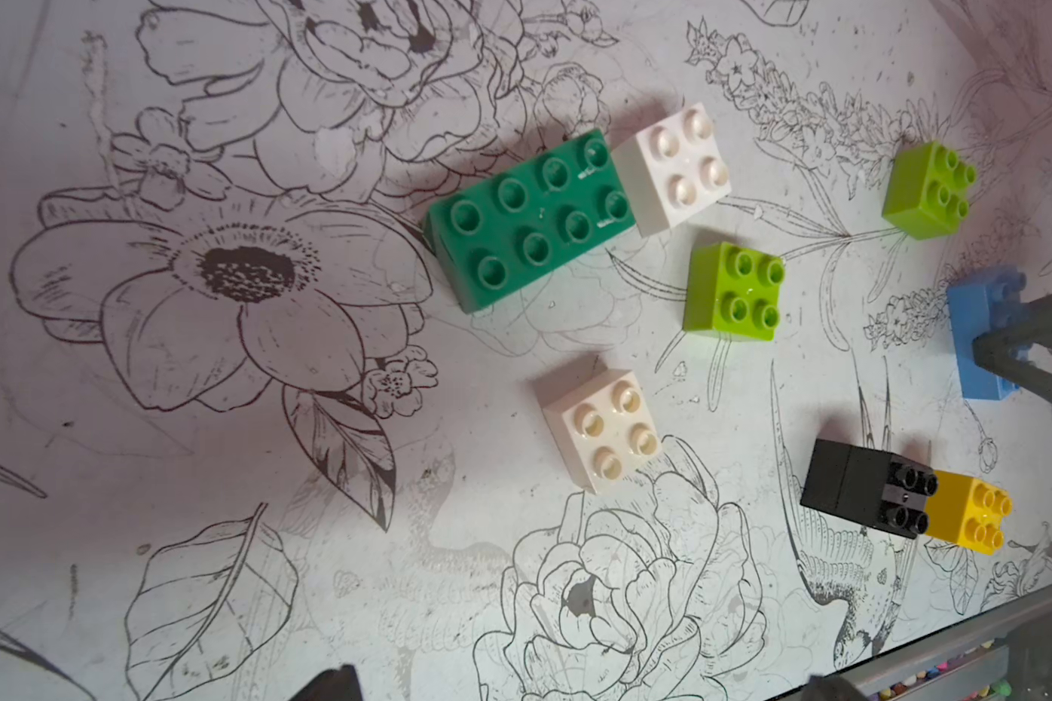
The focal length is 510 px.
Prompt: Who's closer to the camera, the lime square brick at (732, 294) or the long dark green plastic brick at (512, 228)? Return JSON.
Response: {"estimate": "long dark green plastic brick"}

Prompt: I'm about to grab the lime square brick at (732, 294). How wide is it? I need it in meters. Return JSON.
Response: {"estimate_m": 0.037}

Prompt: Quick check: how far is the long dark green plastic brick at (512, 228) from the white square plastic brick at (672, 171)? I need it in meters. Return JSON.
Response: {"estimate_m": 0.063}

